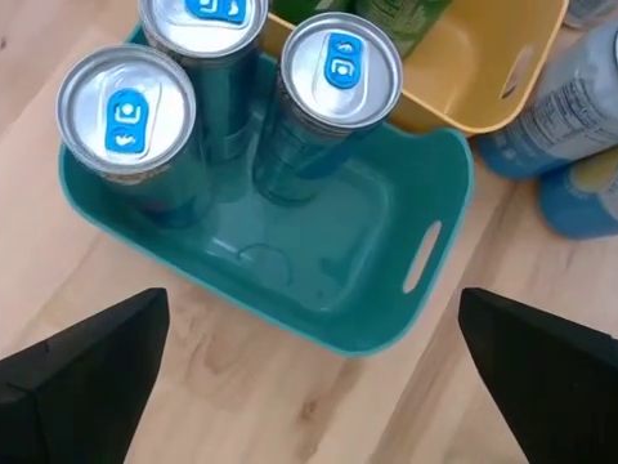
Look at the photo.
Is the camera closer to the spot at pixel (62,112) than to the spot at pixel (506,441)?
yes

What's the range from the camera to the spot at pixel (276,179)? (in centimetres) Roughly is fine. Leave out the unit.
26

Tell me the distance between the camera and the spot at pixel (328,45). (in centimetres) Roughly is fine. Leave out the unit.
18

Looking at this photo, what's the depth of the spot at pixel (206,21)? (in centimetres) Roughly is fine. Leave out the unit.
17

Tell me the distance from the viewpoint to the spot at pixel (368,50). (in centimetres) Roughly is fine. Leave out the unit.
18

